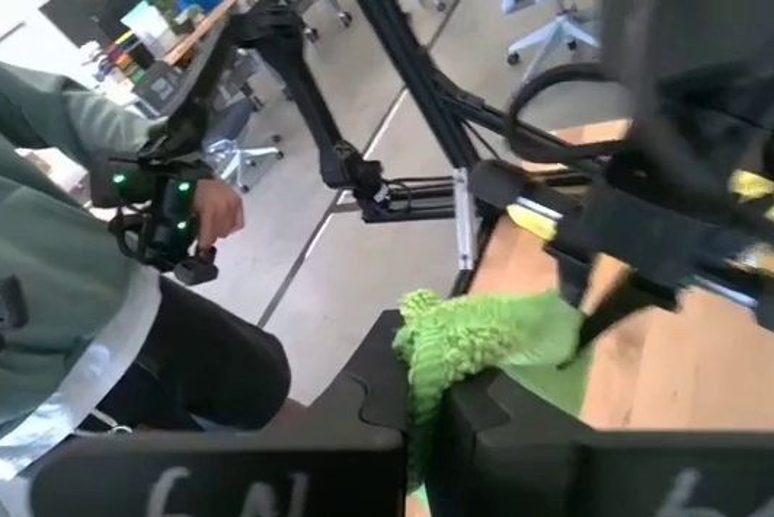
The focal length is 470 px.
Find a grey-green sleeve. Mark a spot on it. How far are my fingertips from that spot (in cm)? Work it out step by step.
Where the fingertips would meet: at (401, 340), depth: about 10.9 cm
Grey-green sleeve: at (41, 108), depth: about 66.8 cm
Ahead = object depth - fingertip depth = 66.8 - 10.9 = 55.9 cm
Right of the fingertips: about -46.2 cm
Down from the fingertips: about -23.7 cm
Straight-line distance = sqrt(ahead^2 + right^2 + down^2) = sqrt(55.9^2 + (-46.2)^2 + (-23.7)^2) = 76.3 cm
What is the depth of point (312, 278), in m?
2.692
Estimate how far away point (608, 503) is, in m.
0.035
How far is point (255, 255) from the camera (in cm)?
317.6
